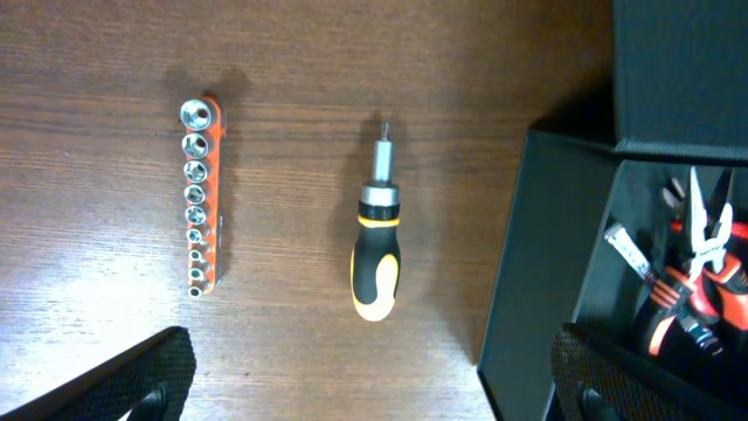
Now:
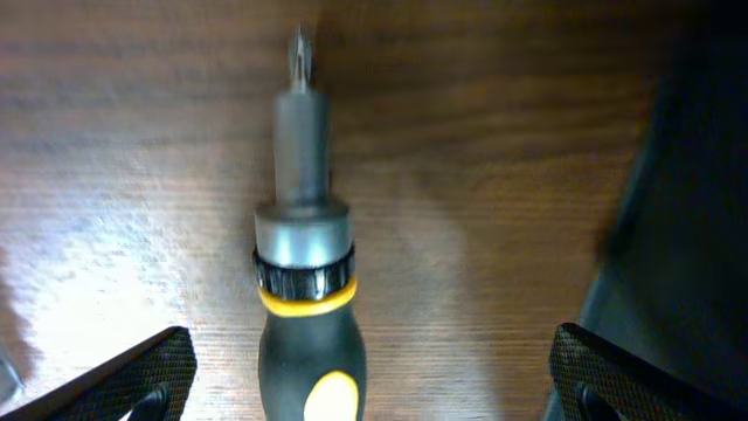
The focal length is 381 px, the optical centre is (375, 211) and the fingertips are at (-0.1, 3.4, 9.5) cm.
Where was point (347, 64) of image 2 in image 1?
[402, 131]
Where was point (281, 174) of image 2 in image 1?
[373, 170]
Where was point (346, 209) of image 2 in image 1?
[398, 186]
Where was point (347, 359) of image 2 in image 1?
[394, 251]
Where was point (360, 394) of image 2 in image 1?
[398, 270]
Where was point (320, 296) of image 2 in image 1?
[385, 218]
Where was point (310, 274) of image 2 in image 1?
[382, 208]
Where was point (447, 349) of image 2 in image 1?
[436, 268]
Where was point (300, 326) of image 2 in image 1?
[375, 232]
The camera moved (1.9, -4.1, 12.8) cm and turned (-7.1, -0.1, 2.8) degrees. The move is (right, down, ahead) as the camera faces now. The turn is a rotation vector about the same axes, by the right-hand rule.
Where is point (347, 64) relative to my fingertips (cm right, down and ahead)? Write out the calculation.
In image 1: (402, 131)
Lens distortion: small
With the camera's turn undone = (402, 131) rotated by (7.1, 0.1, -2.8) degrees = (398, 79)
Shift in x = 398 - 347 = 51 px
Pixels from centre = 398 - 375 = 23 px
Depth = (focal length * move right - pixels from centre * move ahead) / shift = (381 * 1.9 - 23 * 12.8) / 51 = (723.9 - 294.4) / 51 = 429.5 / 51 = 8.4 cm
Right of the camera = (x - centre x) * depth / focal length = (347 - 375) * 8.4 / 381 = -0.6 cm
Down from the camera = (y - centre y) * depth / focal length = (64 - 211) * 8.4 / 381 = -3.2 cm
From the fingertips = (right, down, depth) - fingertips = (-0.6, -3.2, 8.4) - (-0.1, 3.4, 9.5) = (-0.5, -6.6, -1.1) cm
Would the fingertips close on that exact spot? no
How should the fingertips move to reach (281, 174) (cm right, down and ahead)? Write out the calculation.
In image 1: (373, 170)
Lens distortion: small
With the camera's turn undone = (373, 170) rotated by (7.1, 0.1, -2.8) degrees = (370, 121)
Shift in x = 370 - 281 = 89 px
Pixels from centre = 370 - 375 = -5 px
Depth = (focal length * move right - pixels from centre * move ahead) / shift = (381 * 1.9 - (-5) * 12.8) / 89 = (723.9 - (-64)) / 89 = 787.9 / 89 = 8.9 cm
Right of the camera = (x - centre x) * depth / focal length = (281 - 375) * 8.9 / 381 = -2.2 cm
Down from the camera = (y - centre y) * depth / focal length = (174 - 211) * 8.9 / 381 = -0.9 cm
From the fingertips = (right, down, depth) - fingertips = (-2.2, -0.9, 8.9) - (-0.1, 3.4, 9.5) = (-2.1, -4.3, -0.6) cm
Would the fingertips close on that exact spot? no
